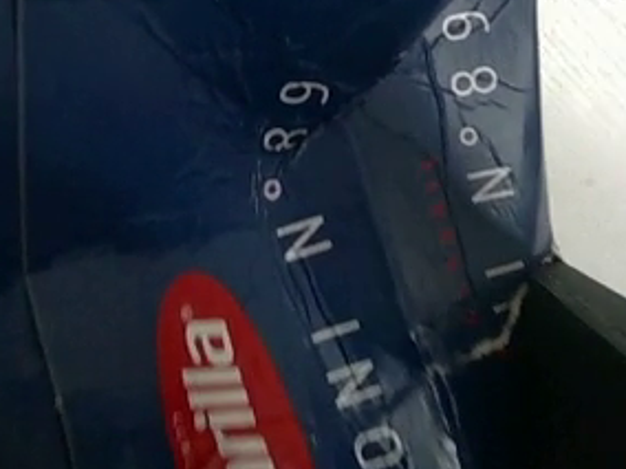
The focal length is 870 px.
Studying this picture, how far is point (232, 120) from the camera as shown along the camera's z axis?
92mm

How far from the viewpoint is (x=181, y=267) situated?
0.304 ft

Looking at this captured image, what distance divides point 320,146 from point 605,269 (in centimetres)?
24.0

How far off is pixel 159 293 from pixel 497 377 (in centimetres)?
4.6

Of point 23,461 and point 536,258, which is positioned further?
point 536,258

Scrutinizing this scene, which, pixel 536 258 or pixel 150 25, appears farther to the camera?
pixel 536 258

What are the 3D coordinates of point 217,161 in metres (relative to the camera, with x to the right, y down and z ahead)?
(-0.010, -0.008, 0.092)

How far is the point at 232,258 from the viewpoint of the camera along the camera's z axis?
9.4 centimetres

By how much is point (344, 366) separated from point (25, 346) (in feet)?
0.115

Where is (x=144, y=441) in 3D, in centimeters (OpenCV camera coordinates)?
(-1.8, 2.2, 9.3)

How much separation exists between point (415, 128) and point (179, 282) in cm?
3.3

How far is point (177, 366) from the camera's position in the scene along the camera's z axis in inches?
3.68

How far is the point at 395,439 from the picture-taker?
0.104m

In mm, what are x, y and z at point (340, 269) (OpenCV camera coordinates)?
(3, 4, 100)

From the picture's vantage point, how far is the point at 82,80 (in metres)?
0.085

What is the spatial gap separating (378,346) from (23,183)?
1.73 inches

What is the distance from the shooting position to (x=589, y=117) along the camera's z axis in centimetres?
29.4

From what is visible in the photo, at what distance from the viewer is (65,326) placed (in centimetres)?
9.0

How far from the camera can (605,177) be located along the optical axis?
11.90 inches

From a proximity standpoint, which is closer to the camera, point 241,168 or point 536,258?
point 241,168
